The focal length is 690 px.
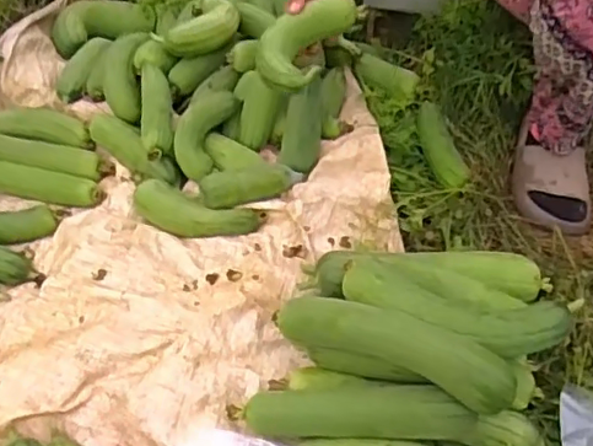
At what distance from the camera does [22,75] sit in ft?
3.790

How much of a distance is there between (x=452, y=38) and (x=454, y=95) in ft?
0.291

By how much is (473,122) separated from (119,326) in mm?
625

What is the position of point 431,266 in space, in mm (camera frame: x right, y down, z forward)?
(163, 52, 836)

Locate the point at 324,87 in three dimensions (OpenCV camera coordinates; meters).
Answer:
(0.043, -0.206, 1.054)

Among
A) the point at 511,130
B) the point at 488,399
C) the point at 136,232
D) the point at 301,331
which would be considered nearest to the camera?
the point at 488,399

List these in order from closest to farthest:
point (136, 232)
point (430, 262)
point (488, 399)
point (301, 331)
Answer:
point (488, 399) → point (301, 331) → point (430, 262) → point (136, 232)

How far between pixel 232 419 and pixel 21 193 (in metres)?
0.532

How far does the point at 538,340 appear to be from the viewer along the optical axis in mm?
718

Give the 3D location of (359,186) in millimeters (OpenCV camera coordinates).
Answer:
(85, -50, 933)

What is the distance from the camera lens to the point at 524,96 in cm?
105.1

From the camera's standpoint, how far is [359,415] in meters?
0.729

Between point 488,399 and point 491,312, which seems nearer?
point 488,399

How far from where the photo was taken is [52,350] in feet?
2.704

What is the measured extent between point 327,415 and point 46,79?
0.769m

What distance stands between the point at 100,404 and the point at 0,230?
336 mm

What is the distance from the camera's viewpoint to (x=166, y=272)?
0.910 metres

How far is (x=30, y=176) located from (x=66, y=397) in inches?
16.05

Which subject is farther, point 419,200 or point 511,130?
point 511,130

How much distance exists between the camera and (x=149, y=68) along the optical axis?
105.2 cm

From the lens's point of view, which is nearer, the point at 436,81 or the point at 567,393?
the point at 567,393

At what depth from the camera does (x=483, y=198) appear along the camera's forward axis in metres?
0.967

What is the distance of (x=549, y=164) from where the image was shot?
3.295 feet
